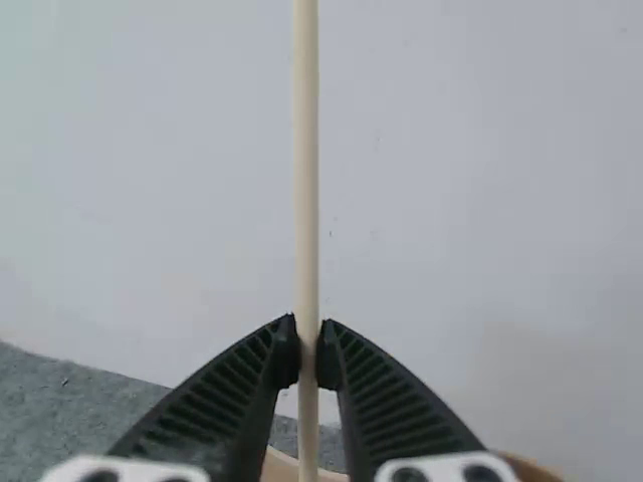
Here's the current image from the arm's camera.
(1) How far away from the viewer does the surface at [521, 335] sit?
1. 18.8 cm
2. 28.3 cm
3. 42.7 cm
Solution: 2. 28.3 cm
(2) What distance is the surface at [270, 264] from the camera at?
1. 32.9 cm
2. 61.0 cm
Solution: 1. 32.9 cm
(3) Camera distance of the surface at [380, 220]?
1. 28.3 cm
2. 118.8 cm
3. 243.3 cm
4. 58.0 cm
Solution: 1. 28.3 cm
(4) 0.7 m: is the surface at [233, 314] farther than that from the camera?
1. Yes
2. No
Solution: 2. No
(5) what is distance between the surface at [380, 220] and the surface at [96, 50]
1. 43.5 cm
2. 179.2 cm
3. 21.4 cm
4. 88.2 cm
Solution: 3. 21.4 cm
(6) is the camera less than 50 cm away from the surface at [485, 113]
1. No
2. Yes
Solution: 2. Yes
